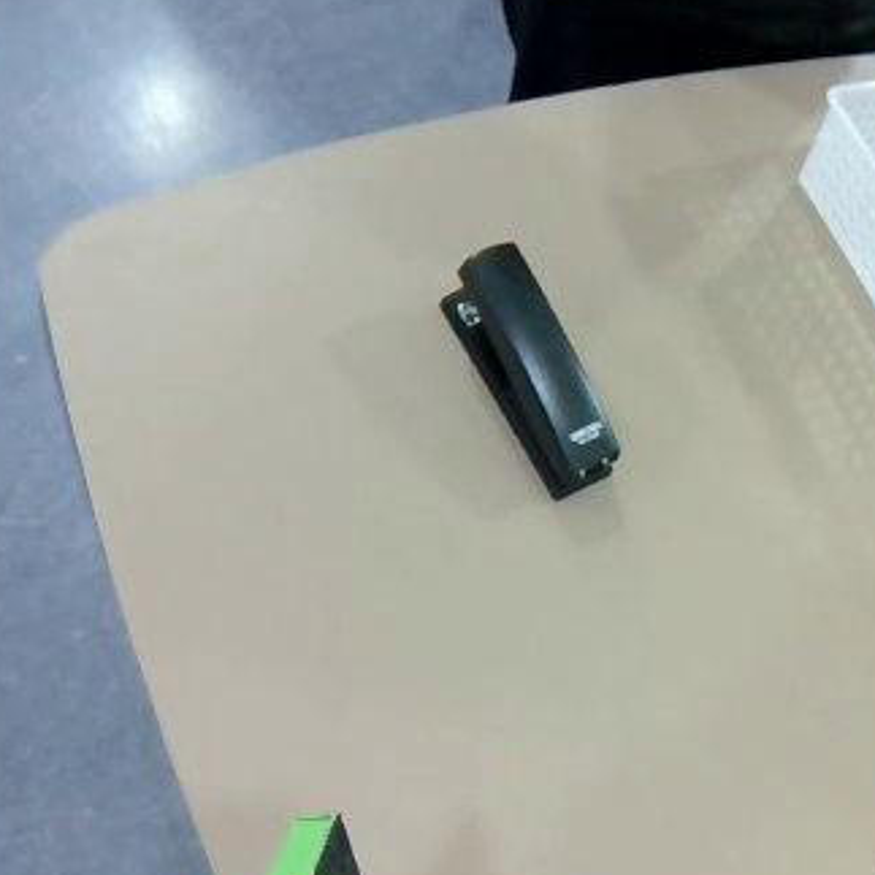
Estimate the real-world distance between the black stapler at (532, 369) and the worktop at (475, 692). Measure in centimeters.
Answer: 14.6 centimeters
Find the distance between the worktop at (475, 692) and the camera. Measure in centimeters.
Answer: 43.5 centimeters
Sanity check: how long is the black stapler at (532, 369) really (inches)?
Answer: 4.7 inches
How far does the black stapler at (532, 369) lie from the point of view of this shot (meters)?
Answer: 0.434 meters
